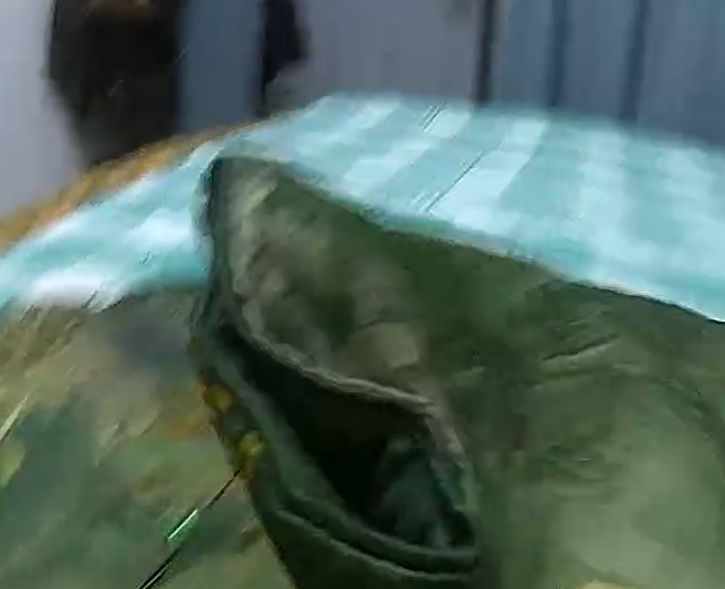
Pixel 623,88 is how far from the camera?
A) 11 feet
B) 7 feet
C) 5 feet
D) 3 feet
B) 7 feet
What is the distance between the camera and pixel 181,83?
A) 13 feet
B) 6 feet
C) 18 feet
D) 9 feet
D) 9 feet
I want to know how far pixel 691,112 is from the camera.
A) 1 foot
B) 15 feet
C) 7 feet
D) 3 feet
C) 7 feet
